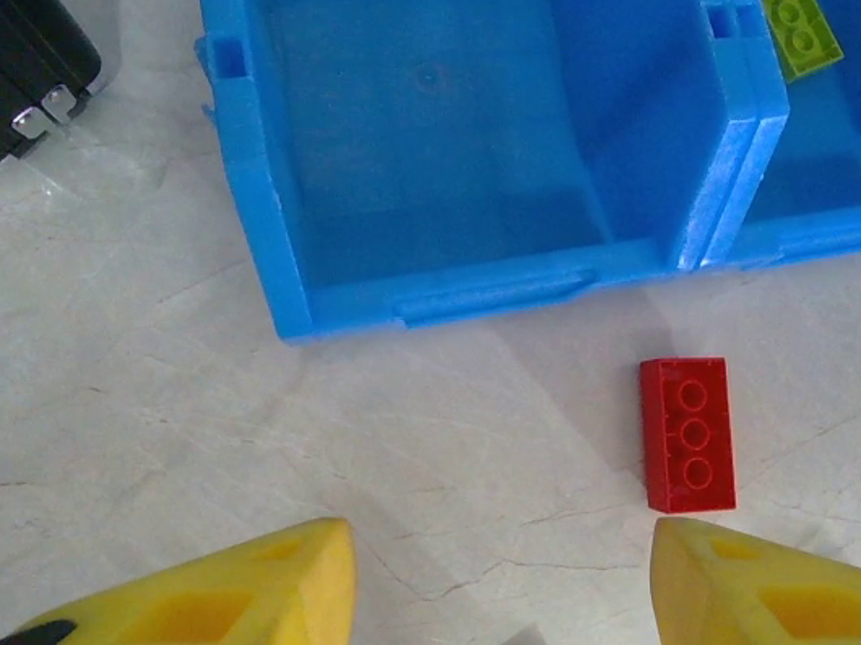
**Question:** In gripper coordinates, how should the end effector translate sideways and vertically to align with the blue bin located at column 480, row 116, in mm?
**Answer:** Left: 8 mm; up: 25 mm

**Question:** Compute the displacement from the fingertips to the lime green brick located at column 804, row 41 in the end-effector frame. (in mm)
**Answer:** Right: 157 mm; up: 55 mm; forward: 282 mm

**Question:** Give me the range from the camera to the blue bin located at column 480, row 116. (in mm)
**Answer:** 290 mm

